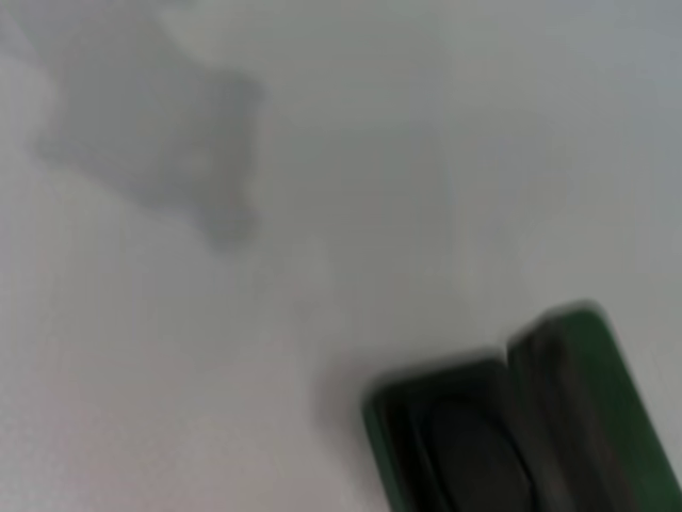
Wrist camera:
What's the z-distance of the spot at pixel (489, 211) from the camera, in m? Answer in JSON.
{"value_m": 0.320}
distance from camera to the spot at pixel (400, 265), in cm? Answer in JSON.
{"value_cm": 29.4}
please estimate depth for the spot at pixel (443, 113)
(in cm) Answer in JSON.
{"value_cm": 33.3}
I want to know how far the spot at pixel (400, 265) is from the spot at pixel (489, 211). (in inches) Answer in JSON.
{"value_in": 2.3}
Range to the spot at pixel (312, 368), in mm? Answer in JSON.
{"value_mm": 264}
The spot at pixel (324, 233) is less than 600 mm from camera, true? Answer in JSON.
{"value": true}
